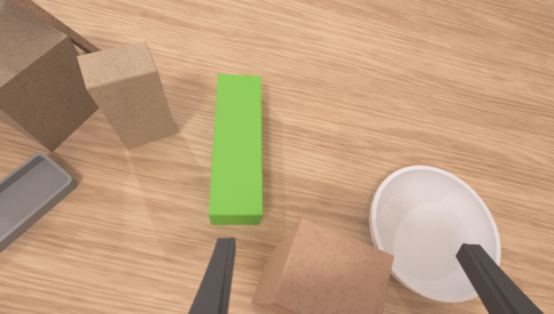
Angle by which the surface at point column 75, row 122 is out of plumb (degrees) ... 0
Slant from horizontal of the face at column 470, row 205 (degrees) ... 68
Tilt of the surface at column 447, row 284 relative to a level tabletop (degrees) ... 47
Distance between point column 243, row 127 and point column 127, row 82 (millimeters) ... 89
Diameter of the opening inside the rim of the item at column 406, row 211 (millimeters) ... 98
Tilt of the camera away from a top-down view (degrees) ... 26
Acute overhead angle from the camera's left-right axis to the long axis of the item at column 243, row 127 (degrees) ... 88
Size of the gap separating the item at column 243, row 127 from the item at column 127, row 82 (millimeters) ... 34
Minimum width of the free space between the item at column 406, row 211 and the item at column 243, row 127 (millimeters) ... 83
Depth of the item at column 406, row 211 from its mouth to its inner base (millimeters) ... 22
